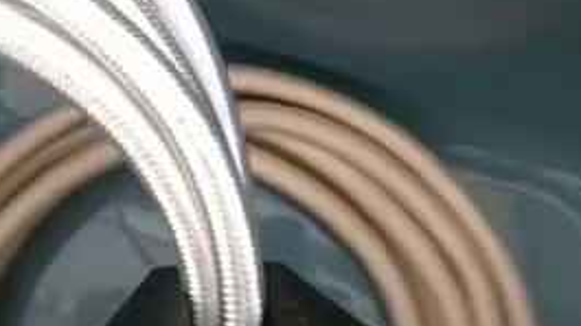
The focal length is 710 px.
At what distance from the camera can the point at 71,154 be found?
0.517 ft

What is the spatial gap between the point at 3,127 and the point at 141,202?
4.2 cm

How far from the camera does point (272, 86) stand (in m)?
0.161

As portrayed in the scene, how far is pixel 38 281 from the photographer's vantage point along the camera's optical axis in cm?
16.9

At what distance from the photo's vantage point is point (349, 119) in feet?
0.532

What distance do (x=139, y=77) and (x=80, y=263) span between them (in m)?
0.101

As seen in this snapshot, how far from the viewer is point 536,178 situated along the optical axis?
0.178 meters

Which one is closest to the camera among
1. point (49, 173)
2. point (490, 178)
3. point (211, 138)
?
point (211, 138)

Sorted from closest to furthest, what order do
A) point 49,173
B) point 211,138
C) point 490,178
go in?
point 211,138, point 49,173, point 490,178

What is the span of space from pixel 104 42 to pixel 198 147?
0.017 meters

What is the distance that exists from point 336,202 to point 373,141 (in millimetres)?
16

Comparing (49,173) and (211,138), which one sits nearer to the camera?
(211,138)

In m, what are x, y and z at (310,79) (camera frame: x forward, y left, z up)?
(0.168, -0.004, 0.019)

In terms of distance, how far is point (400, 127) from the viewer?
0.174 m

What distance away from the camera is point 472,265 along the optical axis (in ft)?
0.537

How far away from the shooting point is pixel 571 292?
0.176 meters

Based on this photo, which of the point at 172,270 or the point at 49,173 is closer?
the point at 172,270

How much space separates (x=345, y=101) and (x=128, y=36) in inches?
3.37

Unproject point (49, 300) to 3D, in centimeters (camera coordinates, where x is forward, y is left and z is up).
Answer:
(17.0, 6.0, -3.5)

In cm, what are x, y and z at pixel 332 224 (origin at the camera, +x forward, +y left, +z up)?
(16.5, -0.8, -1.4)

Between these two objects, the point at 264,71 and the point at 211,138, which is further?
the point at 264,71

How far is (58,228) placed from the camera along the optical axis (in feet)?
0.556
